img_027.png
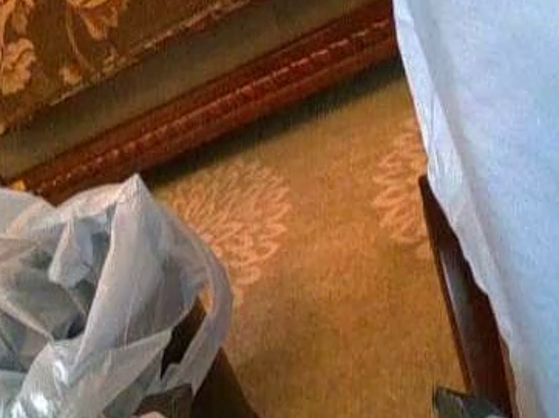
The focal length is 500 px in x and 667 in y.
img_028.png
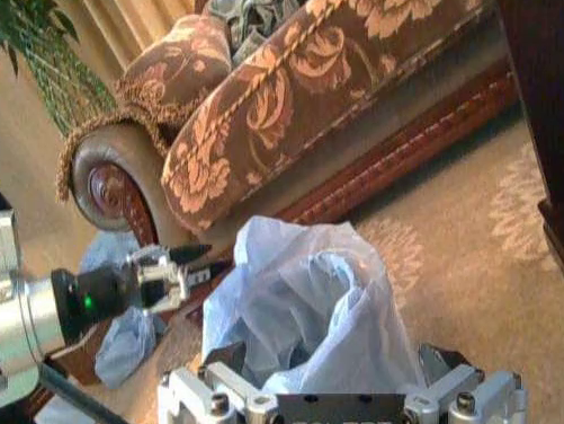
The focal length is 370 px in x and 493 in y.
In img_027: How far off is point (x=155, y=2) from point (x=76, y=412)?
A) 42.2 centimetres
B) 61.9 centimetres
B
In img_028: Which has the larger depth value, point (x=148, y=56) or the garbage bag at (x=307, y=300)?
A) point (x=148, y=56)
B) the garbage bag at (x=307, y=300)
A
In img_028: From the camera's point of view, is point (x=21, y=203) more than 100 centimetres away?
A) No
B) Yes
B
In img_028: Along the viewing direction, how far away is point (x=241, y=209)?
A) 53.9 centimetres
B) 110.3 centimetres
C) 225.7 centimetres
B
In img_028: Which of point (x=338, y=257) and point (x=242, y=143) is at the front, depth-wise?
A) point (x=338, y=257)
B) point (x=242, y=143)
A
